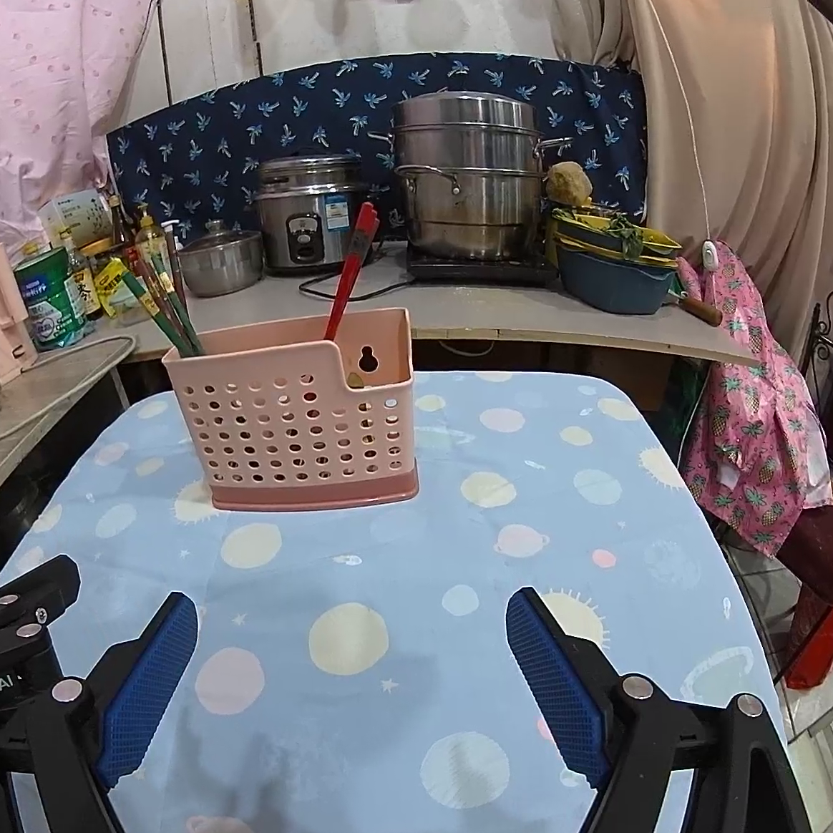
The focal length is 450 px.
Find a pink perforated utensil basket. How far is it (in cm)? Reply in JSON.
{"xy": [280, 431], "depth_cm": 33.0}
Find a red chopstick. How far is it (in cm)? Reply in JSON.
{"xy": [368, 217], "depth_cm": 27.1}
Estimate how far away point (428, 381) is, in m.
0.524
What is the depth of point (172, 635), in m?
0.098
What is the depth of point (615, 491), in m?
0.344
